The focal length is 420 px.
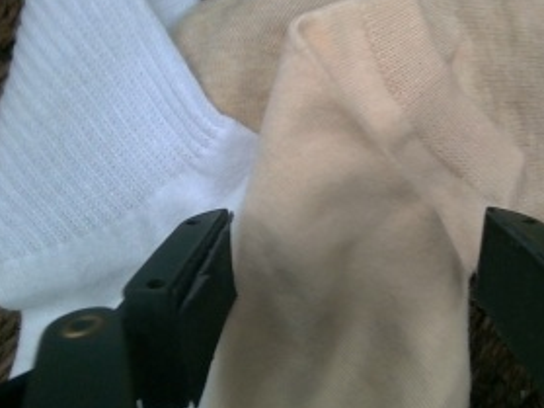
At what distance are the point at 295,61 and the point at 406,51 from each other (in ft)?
0.100

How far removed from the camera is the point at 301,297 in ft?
0.338

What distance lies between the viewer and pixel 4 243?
0.359 feet

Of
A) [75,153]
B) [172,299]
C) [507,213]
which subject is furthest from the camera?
[75,153]

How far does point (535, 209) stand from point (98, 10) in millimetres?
130

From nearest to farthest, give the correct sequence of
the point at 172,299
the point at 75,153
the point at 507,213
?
the point at 172,299 < the point at 507,213 < the point at 75,153

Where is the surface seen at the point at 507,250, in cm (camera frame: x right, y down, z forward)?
(4.8, 0.9, 8.1)

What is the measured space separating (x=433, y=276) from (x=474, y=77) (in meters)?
0.066

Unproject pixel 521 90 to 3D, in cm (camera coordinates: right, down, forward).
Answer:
(7.5, -3.4, 12.0)

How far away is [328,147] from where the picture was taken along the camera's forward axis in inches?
3.85

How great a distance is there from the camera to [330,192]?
9.9cm

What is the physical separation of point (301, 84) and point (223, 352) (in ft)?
0.201

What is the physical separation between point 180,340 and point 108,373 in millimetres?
13

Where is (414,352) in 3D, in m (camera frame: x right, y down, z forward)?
(0.035, 0.037, 0.101)

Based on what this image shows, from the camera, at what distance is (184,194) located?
11.6cm

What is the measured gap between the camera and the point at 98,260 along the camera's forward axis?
0.114 meters

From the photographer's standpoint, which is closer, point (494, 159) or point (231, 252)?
point (231, 252)

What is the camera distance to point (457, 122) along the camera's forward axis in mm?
110

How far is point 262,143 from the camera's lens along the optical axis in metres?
0.100

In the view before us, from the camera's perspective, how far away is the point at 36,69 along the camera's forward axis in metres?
0.107

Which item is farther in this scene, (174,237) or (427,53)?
(427,53)

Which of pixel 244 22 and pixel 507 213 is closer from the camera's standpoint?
pixel 507 213
